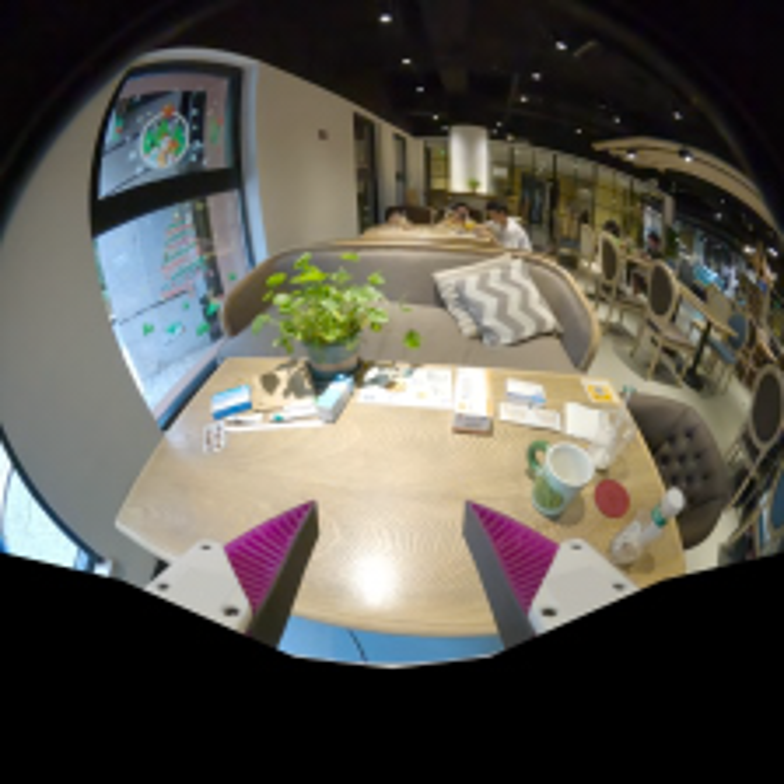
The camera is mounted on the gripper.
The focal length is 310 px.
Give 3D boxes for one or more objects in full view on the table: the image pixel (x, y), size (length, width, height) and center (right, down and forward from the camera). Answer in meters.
- white and green mug: [568, 467], [0.106, 0.103, 0.095], [0.271, 0.142, 0.444] m

